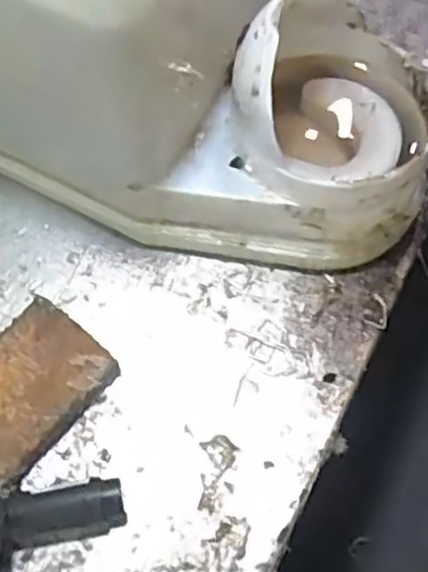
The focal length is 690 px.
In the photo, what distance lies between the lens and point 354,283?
1.065 feet

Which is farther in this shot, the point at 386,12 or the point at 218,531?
the point at 386,12

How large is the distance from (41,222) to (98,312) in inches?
2.23

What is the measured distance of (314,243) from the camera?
0.31 metres

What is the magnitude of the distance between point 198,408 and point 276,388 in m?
0.03

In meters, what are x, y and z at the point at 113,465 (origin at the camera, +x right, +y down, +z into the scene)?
(-0.042, 0.072, 0.291)

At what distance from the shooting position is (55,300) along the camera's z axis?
12.64 inches

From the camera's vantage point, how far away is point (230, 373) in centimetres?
30.6

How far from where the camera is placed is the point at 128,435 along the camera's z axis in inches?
11.66

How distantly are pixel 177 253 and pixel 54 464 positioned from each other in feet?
0.35

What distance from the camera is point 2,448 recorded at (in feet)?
0.92

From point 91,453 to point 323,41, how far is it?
0.679 ft

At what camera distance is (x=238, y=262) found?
1.075ft

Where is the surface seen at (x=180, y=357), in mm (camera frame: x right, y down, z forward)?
(-15, 31, 309)

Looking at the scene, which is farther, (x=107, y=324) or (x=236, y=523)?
(x=107, y=324)

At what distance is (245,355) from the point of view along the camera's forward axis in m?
0.31

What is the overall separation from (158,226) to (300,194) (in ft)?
0.23

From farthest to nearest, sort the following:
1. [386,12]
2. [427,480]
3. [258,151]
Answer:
[427,480]
[386,12]
[258,151]

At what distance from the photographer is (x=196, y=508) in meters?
0.28

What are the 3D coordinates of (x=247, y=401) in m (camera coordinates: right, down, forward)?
(0.014, 0.048, 0.302)

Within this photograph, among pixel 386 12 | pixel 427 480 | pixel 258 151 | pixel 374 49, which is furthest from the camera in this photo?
pixel 427 480

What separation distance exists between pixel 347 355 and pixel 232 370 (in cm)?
5.1

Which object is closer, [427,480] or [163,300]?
[163,300]
